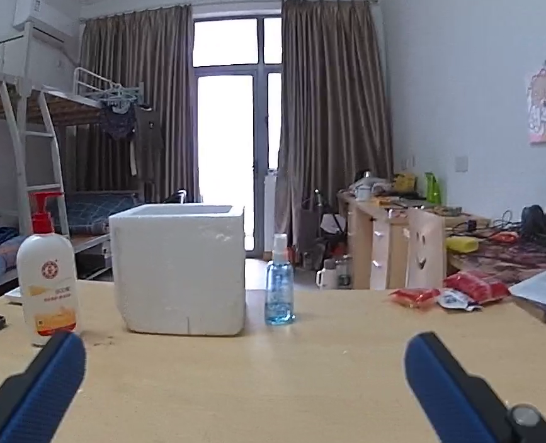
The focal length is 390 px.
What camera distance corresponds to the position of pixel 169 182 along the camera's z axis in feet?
12.512

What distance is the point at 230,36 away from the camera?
3806 mm

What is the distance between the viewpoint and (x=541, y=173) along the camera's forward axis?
4.136ft

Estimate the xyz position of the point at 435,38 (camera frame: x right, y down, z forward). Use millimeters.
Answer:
(1133, -1247, 2267)

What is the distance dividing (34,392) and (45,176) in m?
3.977

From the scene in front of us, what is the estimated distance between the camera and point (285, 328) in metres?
0.527

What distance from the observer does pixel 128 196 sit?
11.930 feet

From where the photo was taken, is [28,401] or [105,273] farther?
[105,273]

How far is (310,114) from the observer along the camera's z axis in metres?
3.661

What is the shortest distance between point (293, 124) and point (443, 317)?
3319 millimetres

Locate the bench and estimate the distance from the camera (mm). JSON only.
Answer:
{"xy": [275, 424], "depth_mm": 308}

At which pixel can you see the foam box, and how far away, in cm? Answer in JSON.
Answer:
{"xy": [181, 269], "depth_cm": 47.3}

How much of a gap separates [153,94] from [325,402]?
3905 millimetres

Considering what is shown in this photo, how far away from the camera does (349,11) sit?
3.552 m

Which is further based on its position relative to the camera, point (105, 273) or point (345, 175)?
point (345, 175)

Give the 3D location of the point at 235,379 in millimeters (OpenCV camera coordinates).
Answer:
(-38, 169, 386)

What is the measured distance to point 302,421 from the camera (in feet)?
1.023

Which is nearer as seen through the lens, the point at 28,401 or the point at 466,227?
the point at 28,401

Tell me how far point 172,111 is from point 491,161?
305.4cm
